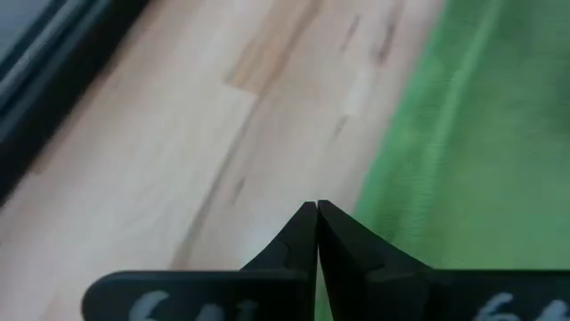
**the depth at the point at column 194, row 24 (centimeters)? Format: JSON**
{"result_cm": 17.1}

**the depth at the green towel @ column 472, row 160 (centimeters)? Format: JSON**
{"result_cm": 13.1}

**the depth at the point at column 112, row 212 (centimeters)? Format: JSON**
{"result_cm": 13.8}

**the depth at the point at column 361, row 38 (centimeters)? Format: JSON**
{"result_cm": 15.8}

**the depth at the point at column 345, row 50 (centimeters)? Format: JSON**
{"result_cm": 15.6}

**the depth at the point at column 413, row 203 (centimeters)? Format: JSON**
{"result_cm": 12.6}

